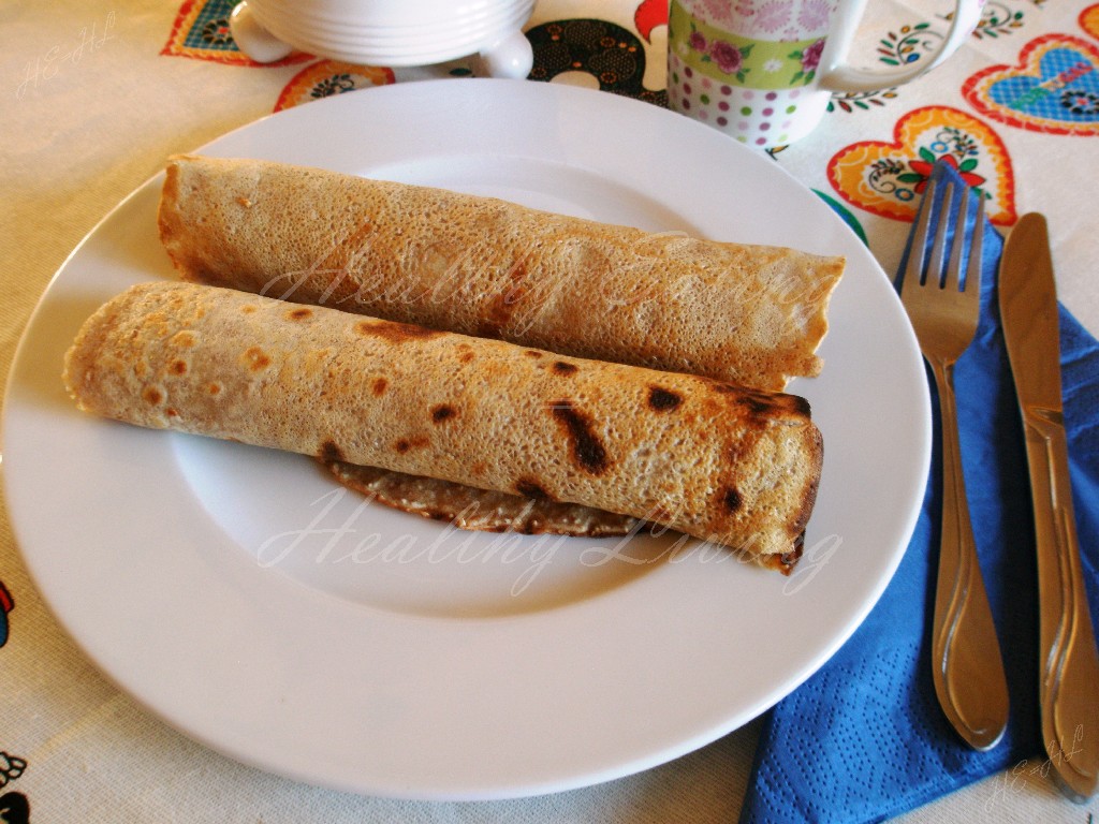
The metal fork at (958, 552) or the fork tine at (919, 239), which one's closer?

the metal fork

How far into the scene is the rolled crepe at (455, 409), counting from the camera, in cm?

28.9 cm

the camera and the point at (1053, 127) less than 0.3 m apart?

no

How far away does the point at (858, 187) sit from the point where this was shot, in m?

0.398 m

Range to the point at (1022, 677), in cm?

27.8 cm

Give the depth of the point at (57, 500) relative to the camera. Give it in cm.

28.7 cm

